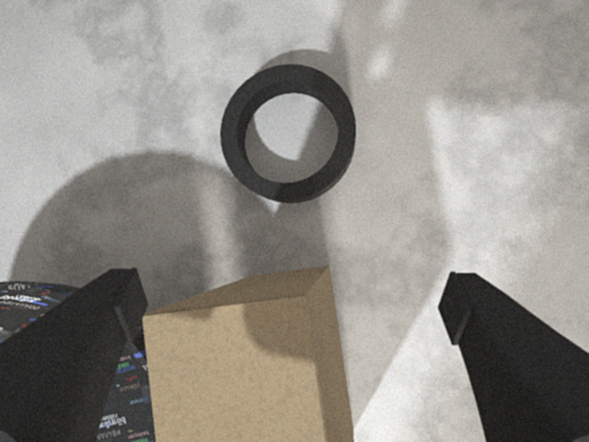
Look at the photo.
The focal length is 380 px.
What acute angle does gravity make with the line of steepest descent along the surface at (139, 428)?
About 90 deg

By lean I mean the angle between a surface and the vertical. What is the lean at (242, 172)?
About 90 deg

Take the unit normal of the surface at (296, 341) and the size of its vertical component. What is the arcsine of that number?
About 90 deg

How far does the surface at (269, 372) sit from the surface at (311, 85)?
About 0.21 meters

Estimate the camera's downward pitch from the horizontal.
About 81 deg

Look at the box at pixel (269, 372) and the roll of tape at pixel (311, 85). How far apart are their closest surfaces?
About 0.05 meters

